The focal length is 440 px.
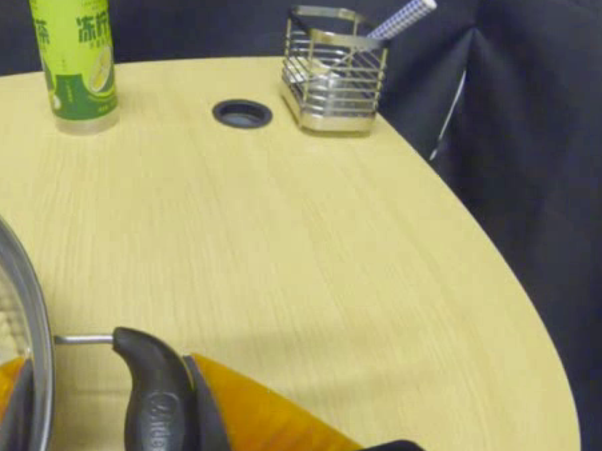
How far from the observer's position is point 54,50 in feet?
0.861

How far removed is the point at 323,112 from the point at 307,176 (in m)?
0.080

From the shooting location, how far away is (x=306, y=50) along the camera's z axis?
0.357m

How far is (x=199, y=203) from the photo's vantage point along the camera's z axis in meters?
0.282

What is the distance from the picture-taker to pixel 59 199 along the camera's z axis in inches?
10.09

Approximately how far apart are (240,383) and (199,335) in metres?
0.086

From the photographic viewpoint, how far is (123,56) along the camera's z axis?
542mm

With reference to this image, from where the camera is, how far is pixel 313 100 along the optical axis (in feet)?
1.193

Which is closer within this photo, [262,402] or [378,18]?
[262,402]

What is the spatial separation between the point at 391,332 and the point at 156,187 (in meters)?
0.190

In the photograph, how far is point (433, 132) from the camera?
2.905ft

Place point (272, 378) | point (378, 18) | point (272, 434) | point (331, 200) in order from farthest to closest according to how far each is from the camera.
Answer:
point (378, 18), point (331, 200), point (272, 378), point (272, 434)

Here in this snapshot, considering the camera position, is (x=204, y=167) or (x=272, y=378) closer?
(x=272, y=378)

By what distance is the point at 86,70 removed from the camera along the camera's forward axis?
284 mm

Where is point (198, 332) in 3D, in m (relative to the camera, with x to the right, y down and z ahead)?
(-0.049, 0.062, 0.207)

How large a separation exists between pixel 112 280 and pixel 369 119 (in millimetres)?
276

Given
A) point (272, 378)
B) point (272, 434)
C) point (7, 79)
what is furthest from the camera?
point (7, 79)

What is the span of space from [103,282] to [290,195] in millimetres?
148

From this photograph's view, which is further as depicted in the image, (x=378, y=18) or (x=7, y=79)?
(x=378, y=18)

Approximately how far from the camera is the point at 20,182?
0.261 meters

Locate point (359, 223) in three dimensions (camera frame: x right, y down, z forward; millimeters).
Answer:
(41, -1, 297)

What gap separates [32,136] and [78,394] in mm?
264

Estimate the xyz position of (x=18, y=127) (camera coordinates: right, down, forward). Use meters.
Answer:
(-0.247, -0.102, 0.312)
